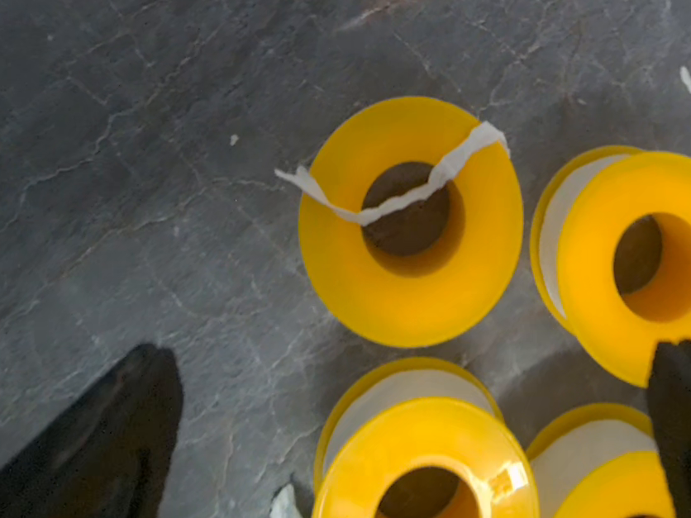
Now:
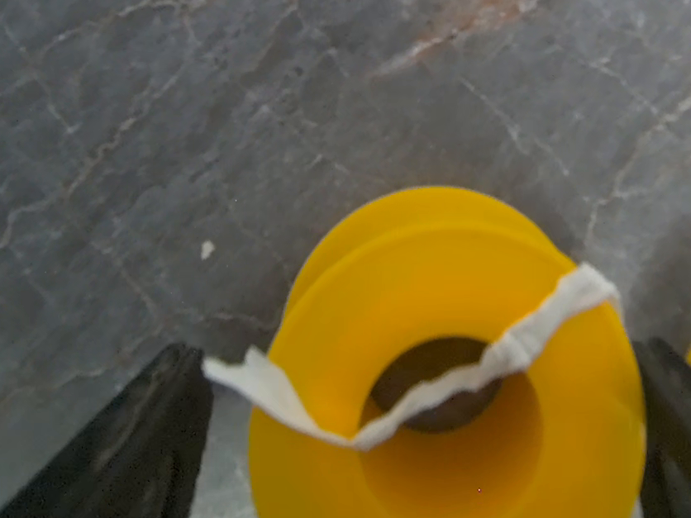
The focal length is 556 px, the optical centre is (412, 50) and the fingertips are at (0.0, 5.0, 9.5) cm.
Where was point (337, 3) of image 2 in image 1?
out of view
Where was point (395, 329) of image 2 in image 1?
[379, 157]
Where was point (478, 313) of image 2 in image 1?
[427, 148]
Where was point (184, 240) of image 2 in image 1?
[220, 134]
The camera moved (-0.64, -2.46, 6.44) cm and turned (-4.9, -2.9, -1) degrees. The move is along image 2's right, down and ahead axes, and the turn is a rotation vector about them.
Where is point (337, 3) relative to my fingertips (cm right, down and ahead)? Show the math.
Same point in image 1: out of view, so can't triangulate
Estimated depth ≈ 10.3 cm
Right of the camera = (x − centre x) × depth ÷ focal length = (337 − 412) × 10.3 ÷ 556 = -1.4 cm
Down from the camera = (y − centre y) × depth ÷ focal length = (3 − 50) × 10.3 ÷ 556 = -0.9 cm
From the fingertips = (right, down, depth) − fingertips = (-1.4, -0.9, 10.3) − (0.0, 5.0, 9.5) = (-1.4, -5.9, 0.8) cm
Between the fingers? no
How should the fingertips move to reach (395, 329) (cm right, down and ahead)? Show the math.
Same point in image 1: (379, 157)
Lens distortion: small
Without the rotation = (379, 157) rotated by (4.9, 2.9, 1) degrees = (406, 108)
Parallax in y = 108 − 329 = -221 px
Pixels from centre = 108 − 50 = 58 px
Depth = (focal length × move down − pixels from centre × move ahead) ÷ parallax = (556 × (-2.46) − 58 × 6.44) ÷ (-221) = (-1367.76 − 373.52) ÷ (-221) = -1741.28 ÷ (-221) = 7.9 cm
Right of the camera ≈ -0.2 cm
Down from the camera ≈ 3.7 cm
From the fingertips = (right, down, depth) − fingertips = (-0.2, 3.7, 7.9) − (0.0, 5.0, 9.5) = (-0.2, -1.3, -1.6) cm
Between the fingers? no
